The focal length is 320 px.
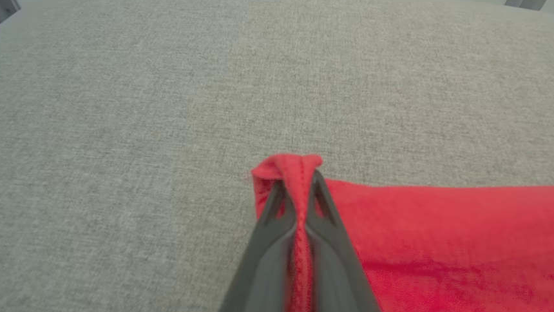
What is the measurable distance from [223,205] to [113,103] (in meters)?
0.092

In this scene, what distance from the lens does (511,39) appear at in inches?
8.67

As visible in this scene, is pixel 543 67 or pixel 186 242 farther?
pixel 543 67

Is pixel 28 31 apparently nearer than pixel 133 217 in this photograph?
No

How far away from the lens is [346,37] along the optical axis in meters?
0.213

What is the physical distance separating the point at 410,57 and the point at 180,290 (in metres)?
0.187

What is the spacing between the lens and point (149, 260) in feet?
0.395

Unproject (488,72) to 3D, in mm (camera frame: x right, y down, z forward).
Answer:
(134, -53, 190)

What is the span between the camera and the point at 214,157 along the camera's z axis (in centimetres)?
14.9

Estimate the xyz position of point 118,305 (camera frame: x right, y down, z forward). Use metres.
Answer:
(-0.056, 0.053, 0.111)

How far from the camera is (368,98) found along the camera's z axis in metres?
0.174

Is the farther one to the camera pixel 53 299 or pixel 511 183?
pixel 511 183

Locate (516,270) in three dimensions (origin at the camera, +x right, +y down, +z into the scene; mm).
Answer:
(85, 40, 104)

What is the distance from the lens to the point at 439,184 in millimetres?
139

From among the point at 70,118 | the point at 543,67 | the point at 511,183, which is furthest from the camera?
the point at 543,67

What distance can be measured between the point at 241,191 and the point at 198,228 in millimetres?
23

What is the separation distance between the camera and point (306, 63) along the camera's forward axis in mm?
194

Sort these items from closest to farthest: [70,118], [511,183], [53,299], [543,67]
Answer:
[53,299] < [511,183] < [70,118] < [543,67]

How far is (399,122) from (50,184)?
17.0cm

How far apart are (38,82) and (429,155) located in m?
0.224

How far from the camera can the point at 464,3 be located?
0.256 m

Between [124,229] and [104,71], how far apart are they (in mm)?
111

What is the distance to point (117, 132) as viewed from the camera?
160mm
